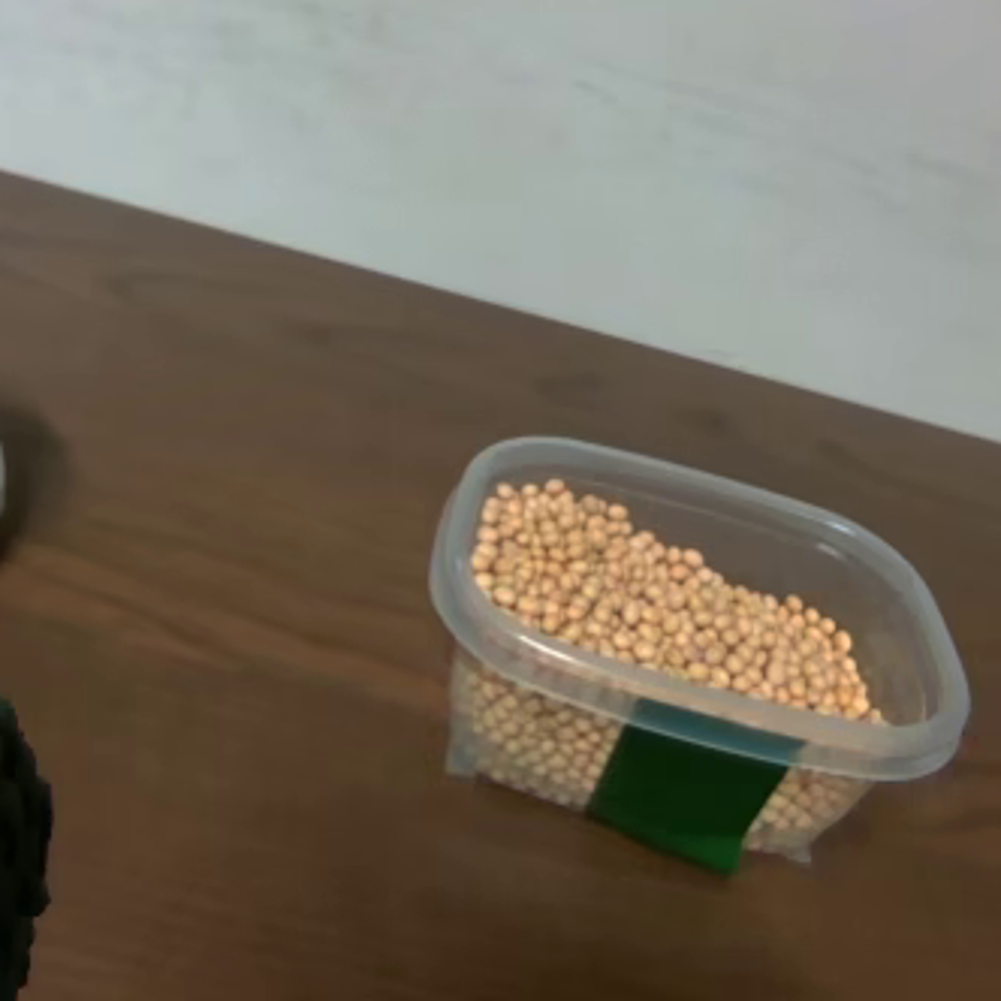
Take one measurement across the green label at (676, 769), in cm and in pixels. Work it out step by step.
Real span ~ 4.6 cm
Edge pixels: (618, 740), (758, 810)
Span in pixels = sqrt((758 - 618)**2 + (810 - 740)**2) = 157 px
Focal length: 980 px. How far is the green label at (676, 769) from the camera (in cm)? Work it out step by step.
Distance from the camera = focal length * real span / span in pixels = 980 * 4.6 / 157 = 28.7 cm
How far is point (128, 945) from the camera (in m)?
0.237
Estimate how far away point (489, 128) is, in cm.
56.5
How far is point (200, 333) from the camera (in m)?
0.503
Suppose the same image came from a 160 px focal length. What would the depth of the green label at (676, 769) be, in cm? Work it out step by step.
Distance from the camera = focal length * real span / span in pixels = 160 * 4.6 / 157 = 4.7 cm
